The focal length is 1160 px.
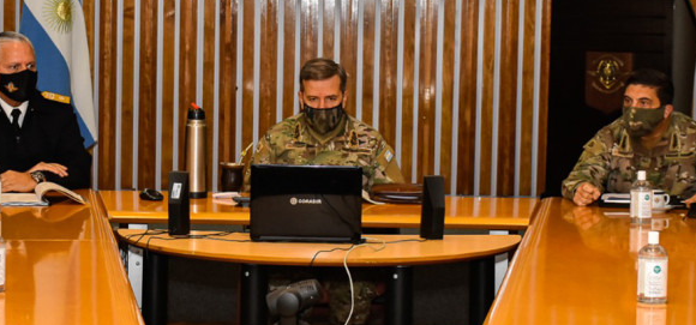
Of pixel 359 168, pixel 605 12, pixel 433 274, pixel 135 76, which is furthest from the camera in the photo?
pixel 135 76

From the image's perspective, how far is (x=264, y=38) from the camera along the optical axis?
7.93m

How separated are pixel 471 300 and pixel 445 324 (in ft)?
2.34

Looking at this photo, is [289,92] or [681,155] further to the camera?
[289,92]

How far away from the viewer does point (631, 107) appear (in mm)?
5120

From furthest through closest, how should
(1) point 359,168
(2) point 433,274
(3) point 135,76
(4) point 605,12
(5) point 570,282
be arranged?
(3) point 135,76 > (4) point 605,12 > (2) point 433,274 > (1) point 359,168 > (5) point 570,282

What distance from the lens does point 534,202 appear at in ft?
18.2

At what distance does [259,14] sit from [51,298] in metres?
5.39

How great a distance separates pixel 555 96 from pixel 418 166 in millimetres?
1578

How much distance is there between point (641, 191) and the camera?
431cm

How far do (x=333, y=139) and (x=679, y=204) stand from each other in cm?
158

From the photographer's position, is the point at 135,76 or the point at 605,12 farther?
the point at 135,76

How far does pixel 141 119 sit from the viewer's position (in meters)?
7.94

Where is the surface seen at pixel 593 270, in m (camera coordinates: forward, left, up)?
(3.27, -0.69, -0.30)

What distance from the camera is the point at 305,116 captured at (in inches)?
213

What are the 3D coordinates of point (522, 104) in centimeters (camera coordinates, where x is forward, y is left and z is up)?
(800, -120, 40)

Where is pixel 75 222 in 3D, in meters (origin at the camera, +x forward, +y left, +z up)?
(4.19, 0.99, -0.22)

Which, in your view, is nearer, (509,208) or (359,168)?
(359,168)

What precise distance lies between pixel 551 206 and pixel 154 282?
185 cm

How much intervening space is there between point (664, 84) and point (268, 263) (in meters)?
2.23

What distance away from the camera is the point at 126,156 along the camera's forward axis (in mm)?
7961

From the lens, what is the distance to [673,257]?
3533 millimetres

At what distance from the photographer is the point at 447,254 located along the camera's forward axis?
3.82m
